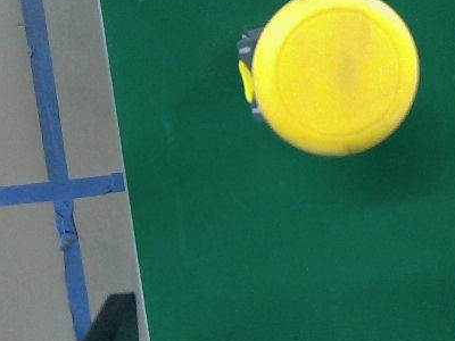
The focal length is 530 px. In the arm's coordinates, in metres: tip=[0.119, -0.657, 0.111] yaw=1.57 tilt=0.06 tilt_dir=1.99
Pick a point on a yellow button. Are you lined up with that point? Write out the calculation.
Yellow button: at (336, 57)
Spot straight below the gripper: (281, 256)
Offset right in the image ≈ 0.010 m
Offset up in the image ≈ 0.073 m
Image right, in the arm's axes = (cos(yaw), sin(yaw)) = (cos(1.57), sin(1.57)) = (0.001, 1.000)
Image up, in the arm's axes = (-sin(yaw), cos(yaw)) = (-1.000, 0.001)
Move = offset right × image right + offset up × image up = 0.010 × (0.001, 1.000) + 0.073 × (-1.000, 0.001) = (-0.073, 0.010) m
New position = tip + move = (0.119, -0.657) + (-0.073, 0.010) = (0.046, -0.647) m
Distance to move = √((-0.073)² + 0.010²) = 0.074 m
Lined up (within 0.02 m)? 0.074 ≥ 0.02, so no
